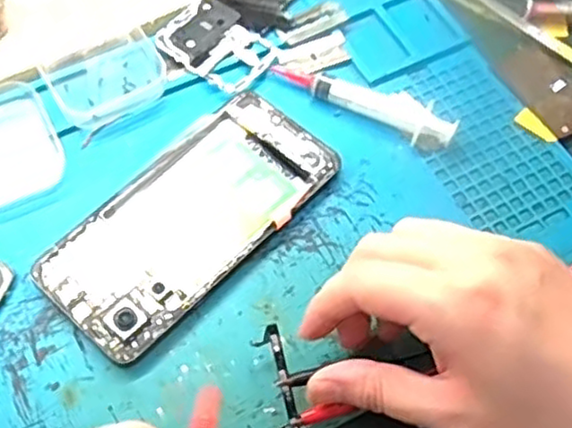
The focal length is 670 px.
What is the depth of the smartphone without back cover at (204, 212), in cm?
34.2
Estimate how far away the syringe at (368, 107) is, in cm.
36.9
